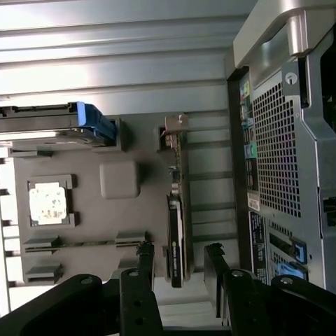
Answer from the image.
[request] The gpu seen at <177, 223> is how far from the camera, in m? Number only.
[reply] 0.272
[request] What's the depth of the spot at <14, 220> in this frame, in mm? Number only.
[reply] 351
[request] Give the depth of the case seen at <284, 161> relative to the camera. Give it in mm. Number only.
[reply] 236
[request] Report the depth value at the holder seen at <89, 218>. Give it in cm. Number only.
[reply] 34.4
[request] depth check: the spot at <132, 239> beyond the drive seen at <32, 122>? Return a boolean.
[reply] true
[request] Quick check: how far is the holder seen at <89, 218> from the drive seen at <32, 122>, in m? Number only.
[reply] 0.178
